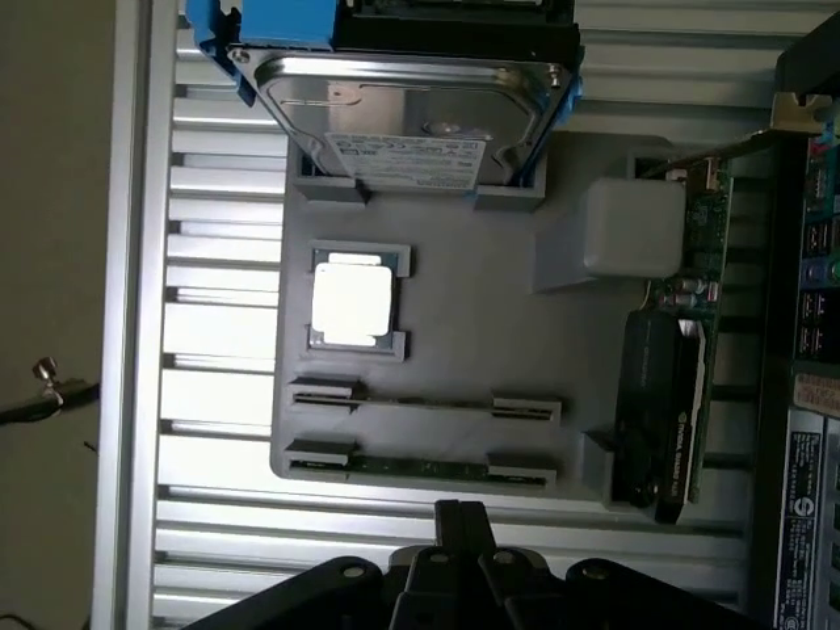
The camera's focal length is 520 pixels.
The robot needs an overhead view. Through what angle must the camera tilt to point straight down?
2°.
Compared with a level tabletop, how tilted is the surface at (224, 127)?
0°.
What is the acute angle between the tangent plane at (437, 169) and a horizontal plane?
89°.
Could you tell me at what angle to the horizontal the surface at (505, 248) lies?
1°.
